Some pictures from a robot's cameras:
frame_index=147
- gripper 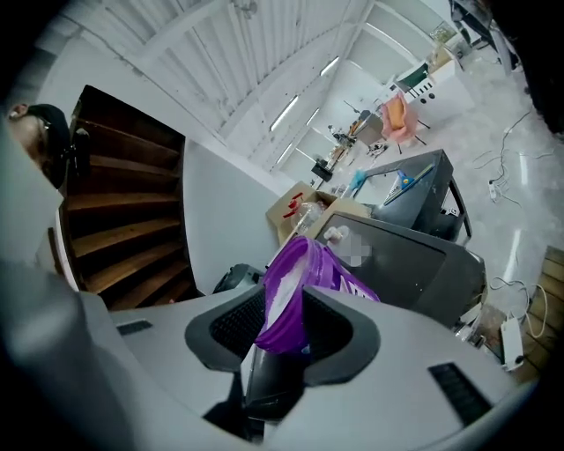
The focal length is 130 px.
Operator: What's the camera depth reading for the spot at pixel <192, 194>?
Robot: 4.5 ft.
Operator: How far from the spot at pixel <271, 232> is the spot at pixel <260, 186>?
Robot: 1.8 ft.
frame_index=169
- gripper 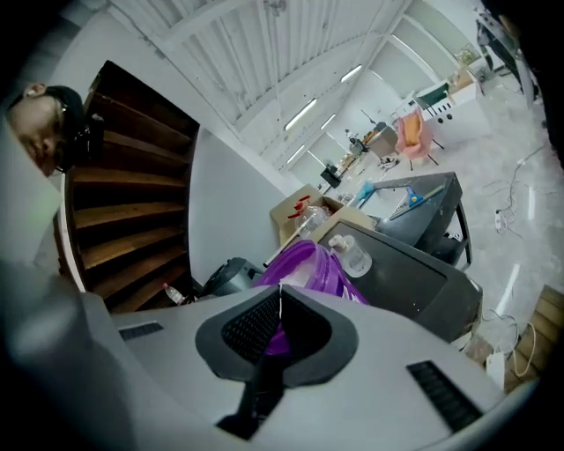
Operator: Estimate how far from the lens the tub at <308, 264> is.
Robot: 0.7 ft.
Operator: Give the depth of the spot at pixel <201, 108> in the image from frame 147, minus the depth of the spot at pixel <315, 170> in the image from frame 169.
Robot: -14.7 ft.
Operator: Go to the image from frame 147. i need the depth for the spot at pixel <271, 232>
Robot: 5.0 ft.
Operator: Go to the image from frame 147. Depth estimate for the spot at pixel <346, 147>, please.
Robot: 16.4 ft.
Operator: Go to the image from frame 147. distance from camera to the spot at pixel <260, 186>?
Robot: 4.8 ft.
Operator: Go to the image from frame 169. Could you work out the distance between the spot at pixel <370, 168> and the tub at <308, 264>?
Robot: 16.4 ft.
